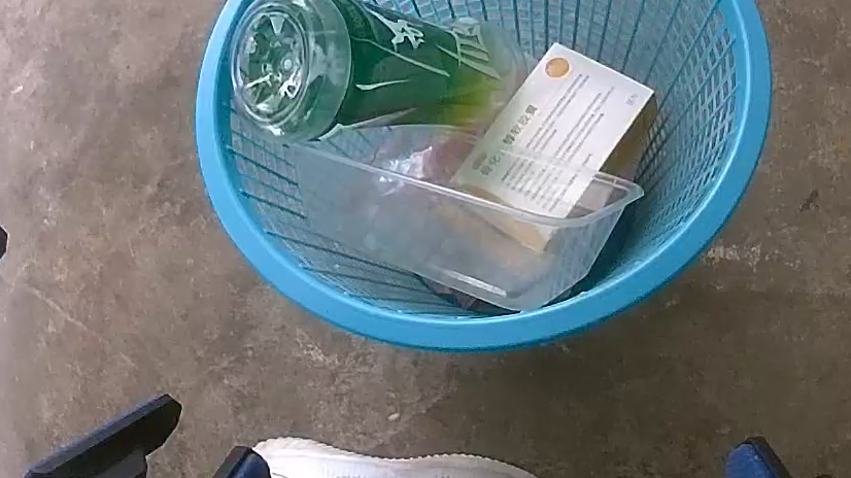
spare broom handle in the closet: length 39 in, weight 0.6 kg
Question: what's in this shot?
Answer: A blue plastic basket on a concrete-looking floor holds a clear bottle with a green label, a clear plastic tray and a small printed carton, with part of a white shoe-like object and dark gripper parts at the bottom edge.

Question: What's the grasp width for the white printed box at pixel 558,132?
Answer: Around 0.081 m, I'd say.

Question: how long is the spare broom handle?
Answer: 39 in

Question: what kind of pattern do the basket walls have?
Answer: open grid of slats

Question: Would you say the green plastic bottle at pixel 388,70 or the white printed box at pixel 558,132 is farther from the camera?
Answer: I'd go with the white printed box.

